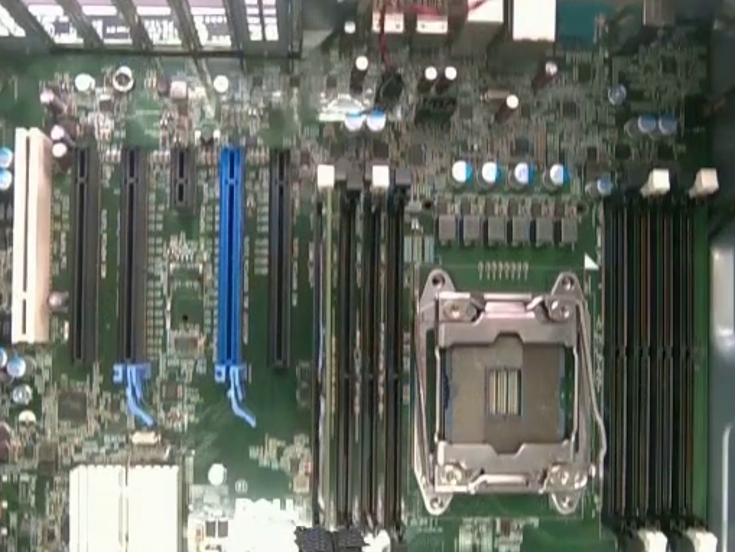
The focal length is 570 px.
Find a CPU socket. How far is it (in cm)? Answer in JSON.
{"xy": [503, 415], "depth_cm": 24.2}
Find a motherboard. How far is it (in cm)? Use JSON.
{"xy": [376, 285], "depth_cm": 24.3}
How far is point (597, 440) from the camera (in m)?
0.243
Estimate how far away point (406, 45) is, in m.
0.242
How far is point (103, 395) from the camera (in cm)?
24.2
